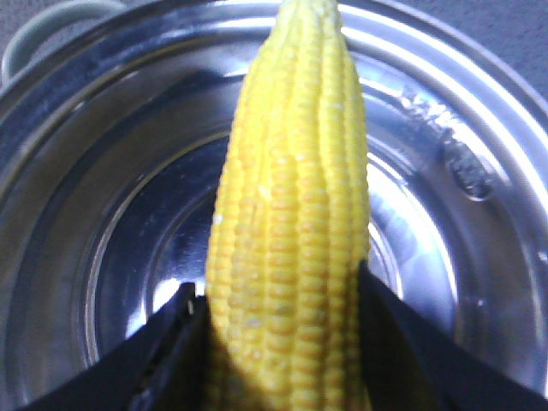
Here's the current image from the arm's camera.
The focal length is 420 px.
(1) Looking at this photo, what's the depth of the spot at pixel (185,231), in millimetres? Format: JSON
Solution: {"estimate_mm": 231}
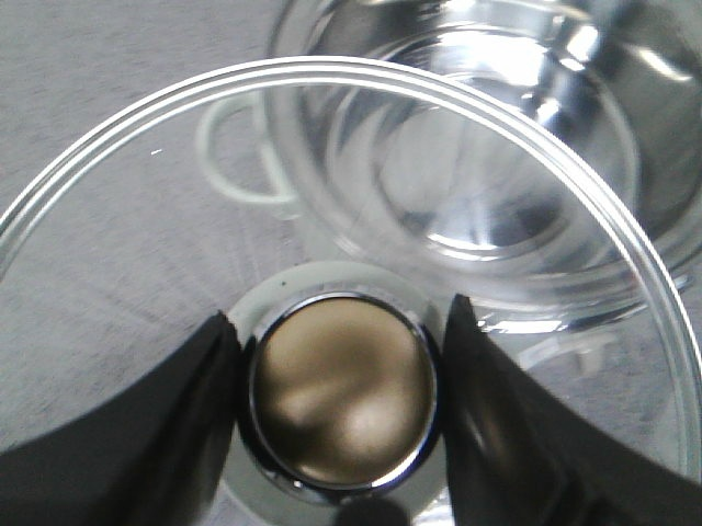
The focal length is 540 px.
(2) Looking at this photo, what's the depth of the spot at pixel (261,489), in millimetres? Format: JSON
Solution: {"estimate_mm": 110}
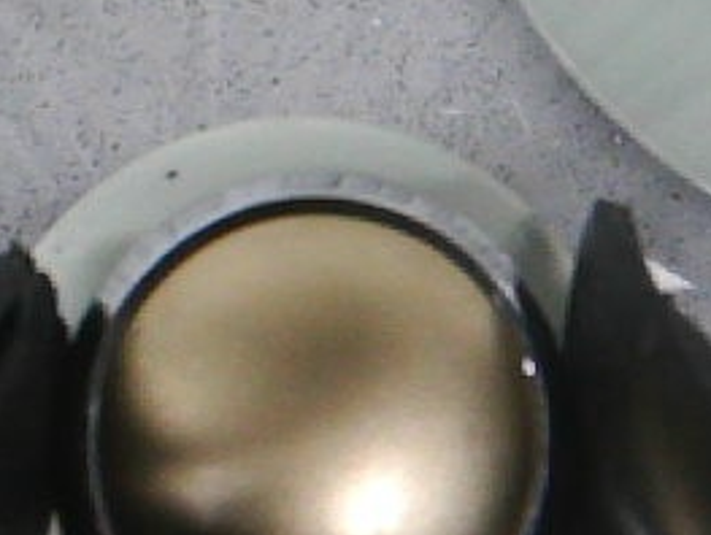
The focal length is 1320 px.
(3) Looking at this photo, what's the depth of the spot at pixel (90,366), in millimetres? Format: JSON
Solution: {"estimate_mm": 111}
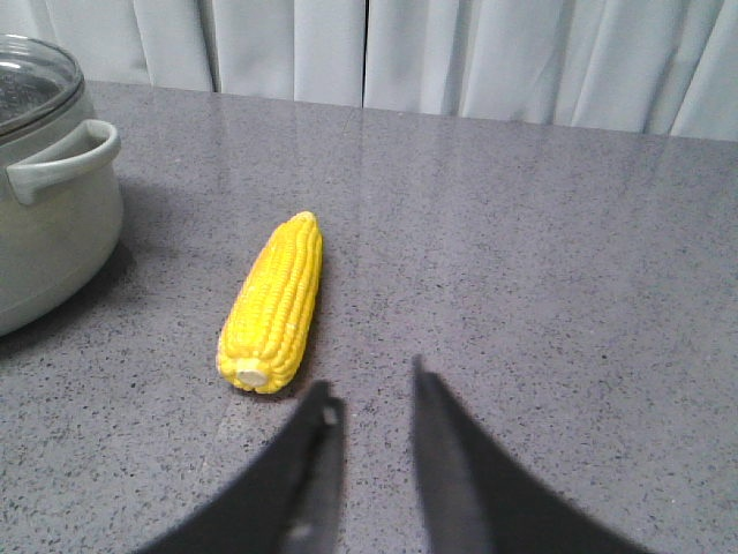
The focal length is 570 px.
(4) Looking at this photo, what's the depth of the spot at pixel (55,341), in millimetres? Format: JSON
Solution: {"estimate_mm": 376}
